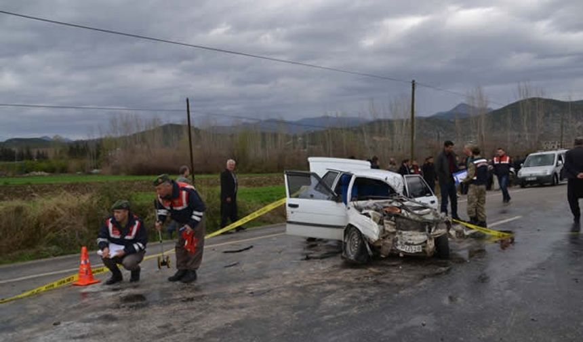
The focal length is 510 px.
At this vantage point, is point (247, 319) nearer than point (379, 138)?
Yes

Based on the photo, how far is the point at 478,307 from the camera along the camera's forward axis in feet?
18.8

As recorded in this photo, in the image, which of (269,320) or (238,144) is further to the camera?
(238,144)

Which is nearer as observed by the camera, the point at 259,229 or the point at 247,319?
the point at 247,319

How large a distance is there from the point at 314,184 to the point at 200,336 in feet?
16.6

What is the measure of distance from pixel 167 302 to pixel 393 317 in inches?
112

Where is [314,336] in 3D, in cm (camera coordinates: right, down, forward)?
(23, 161, 501)

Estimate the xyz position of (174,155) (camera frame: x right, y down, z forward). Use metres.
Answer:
(-16.61, -2.26, 73.00)

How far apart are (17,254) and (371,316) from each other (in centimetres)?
935

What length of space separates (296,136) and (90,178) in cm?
2877

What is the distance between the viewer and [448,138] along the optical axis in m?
70.9

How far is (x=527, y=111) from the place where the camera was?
66.7 m

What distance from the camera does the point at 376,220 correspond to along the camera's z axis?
8172 mm

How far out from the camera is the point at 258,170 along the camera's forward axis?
227ft

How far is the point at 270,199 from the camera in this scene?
2136 centimetres

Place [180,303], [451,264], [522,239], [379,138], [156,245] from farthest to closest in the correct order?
[379,138] → [156,245] → [522,239] → [451,264] → [180,303]

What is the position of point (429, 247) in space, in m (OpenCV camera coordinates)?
(2.18, 1.21, 8.12)

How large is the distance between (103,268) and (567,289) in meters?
6.88

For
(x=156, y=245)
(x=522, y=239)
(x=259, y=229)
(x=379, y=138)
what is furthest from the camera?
(x=379, y=138)

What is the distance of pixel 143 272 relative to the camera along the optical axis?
8750 millimetres

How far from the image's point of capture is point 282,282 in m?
7.37

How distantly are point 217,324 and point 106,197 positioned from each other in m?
9.33

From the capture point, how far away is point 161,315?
19.5 ft
